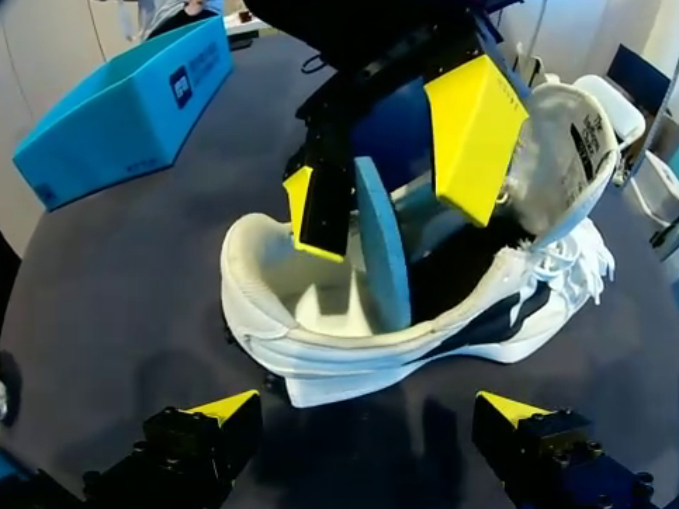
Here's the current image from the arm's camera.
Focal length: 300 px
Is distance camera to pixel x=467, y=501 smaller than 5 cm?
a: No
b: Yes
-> a
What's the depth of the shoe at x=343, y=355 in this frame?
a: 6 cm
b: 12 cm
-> b
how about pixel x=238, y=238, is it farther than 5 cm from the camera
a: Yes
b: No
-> a
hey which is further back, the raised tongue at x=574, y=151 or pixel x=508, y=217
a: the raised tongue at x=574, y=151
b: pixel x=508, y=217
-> b
